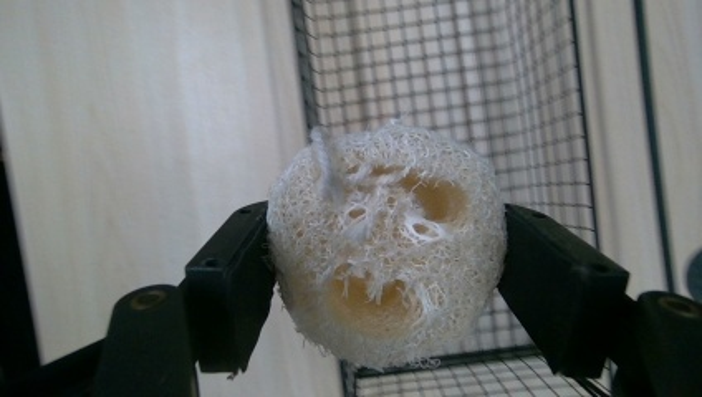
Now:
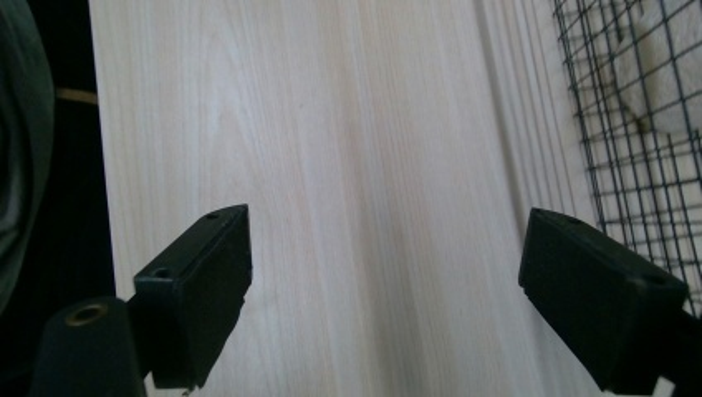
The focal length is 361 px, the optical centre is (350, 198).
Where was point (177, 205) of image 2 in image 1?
[79, 283]
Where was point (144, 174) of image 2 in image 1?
[54, 261]
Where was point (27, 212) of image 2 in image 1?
out of view
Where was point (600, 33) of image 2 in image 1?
hidden
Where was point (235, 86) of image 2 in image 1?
[115, 201]
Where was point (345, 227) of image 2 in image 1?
hidden
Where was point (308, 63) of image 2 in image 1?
[165, 186]
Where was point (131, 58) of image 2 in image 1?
[38, 177]
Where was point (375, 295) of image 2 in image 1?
hidden
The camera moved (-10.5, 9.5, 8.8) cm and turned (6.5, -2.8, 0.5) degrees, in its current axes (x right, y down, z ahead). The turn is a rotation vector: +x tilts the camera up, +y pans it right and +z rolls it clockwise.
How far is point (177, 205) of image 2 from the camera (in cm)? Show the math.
Match in image 1: (79, 283)
Lens distortion: small
With the camera's turn undone = (79, 283) rotated by (-6.5, 2.8, -0.5) degrees = (98, 326)
Disparity in y = 326 − 205 = 121 px
Pixels from centre = 326 − 198 = 128 px
Depth = (focal length × move down − pixels from centre × move ahead) ÷ disparity = (361 × 9.5 − 128 × 8.8) ÷ 121 = (3429.5 − 1126.4) ÷ 121 = 2303.1 ÷ 121 = 19.0 cm
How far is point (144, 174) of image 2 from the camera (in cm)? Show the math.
Match in image 1: (54, 261)
Lens distortion: small
With the camera's turn undone = (54, 261) rotated by (-6.5, 2.8, -0.5) degrees = (76, 303)
Disparity in y = 303 − 174 = 129 px
Pixels from centre = 303 − 198 = 105 px
Depth = (focal length × move down − pixels from centre × move ahead) ÷ disparity = (361 × 9.5 − 105 × 8.8) ÷ 129 = (3429.5 − 924) ÷ 129 = 2505.5 ÷ 129 = 19.4 cm
